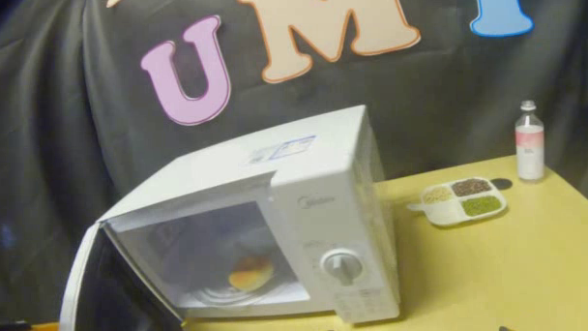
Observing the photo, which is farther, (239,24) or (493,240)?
(239,24)

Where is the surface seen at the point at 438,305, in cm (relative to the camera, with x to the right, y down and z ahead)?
(18.2, 21.3, 33.7)

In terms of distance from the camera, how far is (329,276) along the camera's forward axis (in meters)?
0.331

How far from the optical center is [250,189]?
34.3 cm

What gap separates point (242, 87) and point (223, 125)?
12.6 centimetres

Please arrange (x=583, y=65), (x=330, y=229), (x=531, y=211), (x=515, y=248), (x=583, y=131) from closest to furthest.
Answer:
(x=330, y=229)
(x=515, y=248)
(x=531, y=211)
(x=583, y=65)
(x=583, y=131)

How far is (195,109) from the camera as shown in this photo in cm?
83.5

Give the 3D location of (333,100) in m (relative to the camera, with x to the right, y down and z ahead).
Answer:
(0.084, -0.174, 0.713)

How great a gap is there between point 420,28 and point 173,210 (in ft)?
2.038

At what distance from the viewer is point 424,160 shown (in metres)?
0.706

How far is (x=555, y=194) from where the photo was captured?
16.93 inches

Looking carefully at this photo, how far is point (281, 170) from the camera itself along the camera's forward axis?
325 millimetres

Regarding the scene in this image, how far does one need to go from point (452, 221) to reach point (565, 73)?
532 millimetres

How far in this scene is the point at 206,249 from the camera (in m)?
0.645

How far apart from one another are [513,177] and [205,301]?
688 mm

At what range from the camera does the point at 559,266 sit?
0.936ft

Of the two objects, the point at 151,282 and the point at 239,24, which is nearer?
the point at 151,282

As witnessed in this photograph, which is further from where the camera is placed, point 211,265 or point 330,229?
point 211,265

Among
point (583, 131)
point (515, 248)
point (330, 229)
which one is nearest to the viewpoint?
point (330, 229)

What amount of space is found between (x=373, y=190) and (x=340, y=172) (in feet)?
0.364

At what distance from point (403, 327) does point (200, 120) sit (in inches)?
29.80

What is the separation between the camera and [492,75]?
582 mm

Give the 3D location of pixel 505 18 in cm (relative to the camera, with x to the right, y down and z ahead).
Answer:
(43.0, -41.8, 51.8)
